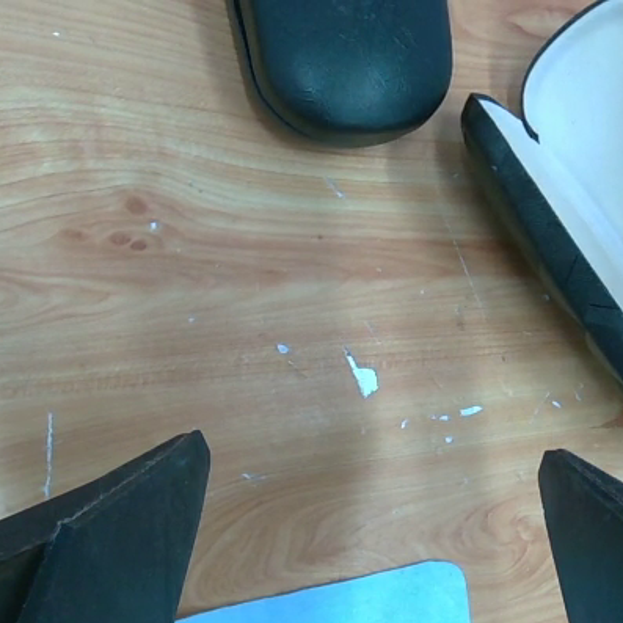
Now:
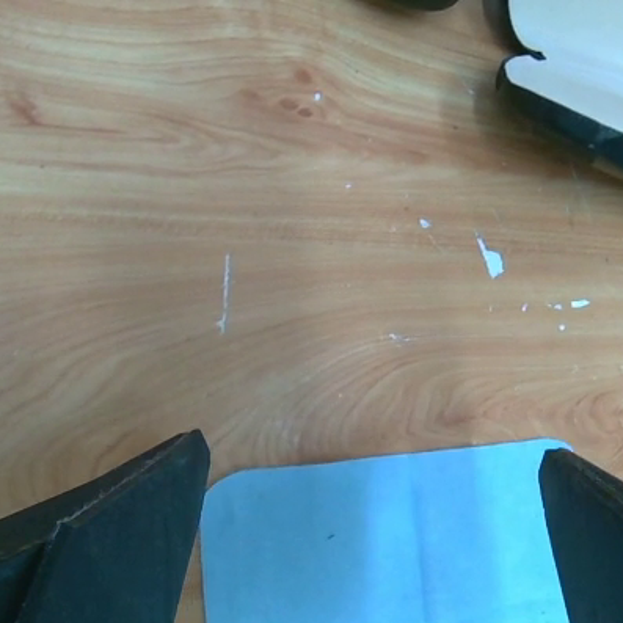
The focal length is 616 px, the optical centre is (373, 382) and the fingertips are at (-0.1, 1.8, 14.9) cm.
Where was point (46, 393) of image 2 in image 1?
out of view
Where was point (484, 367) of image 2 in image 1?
[355, 495]
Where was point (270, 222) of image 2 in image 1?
[100, 371]
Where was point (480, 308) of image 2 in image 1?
[351, 431]
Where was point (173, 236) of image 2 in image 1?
out of view
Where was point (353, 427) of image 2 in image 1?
[202, 579]
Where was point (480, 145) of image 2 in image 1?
[351, 252]
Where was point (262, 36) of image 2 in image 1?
[86, 167]
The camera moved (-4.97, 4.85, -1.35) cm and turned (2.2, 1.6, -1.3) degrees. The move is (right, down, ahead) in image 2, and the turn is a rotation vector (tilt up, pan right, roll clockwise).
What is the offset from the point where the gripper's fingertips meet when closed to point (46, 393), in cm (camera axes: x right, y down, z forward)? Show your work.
In image 1: out of view, so can't triangulate
Estimated depth ≈ 15.1 cm
Right of the camera = (x - centre x) × depth / focal length = (46 - 373) × 15.1 / 616 = -8.0 cm
Down from the camera = (y - centre y) × depth / focal length = (393 - 382) × 15.1 / 616 = 0.3 cm
Offset = (right, down, depth) - fingertips = (-8.0, 0.3, 15.1) - (-0.1, 1.8, 14.9) = (-7.9, -1.5, 0.2) cm
Between the fingers? no
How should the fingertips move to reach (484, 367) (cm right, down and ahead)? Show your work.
In image 1: (355, 495)
Lens distortion: small
Corrected for the turn = (355, 495) rotated by (-2.2, -1.6, 1.3) degrees = (335, 519)
Disparity in y = 519 - 367 = 152 px
Pixels from centre = 519 - 382 = 137 px
Depth = (focal length × move down - pixels from centre × move ahead) / disparity = (616 × 4.85 - 137 × (-1.35)) / 152 = (2987.6 - (-184.95)) / 152 = 3172.55 / 152 = 20.9 cm
Right of the camera = (x - centre x) × depth / focal length = (484 - 373) × 20.9 / 616 = 3.8 cm
Down from the camera = (y - centre y) × depth / focal length = (367 - 382) × 20.9 / 616 = -0.5 cm
Offset = (right, down, depth) - fingertips = (3.8, -0.5, 20.9) - (-0.1, 1.8, 14.9) = (3.9, -2.3, 6.0) cm
Between the fingers? no
